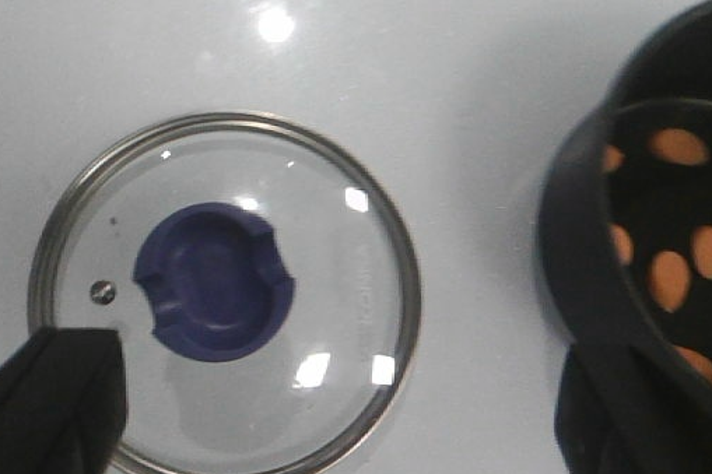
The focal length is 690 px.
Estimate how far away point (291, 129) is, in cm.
32.3
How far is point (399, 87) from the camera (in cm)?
34.1
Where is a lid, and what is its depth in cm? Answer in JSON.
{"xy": [244, 253], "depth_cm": 26.6}
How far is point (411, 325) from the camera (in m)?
0.31
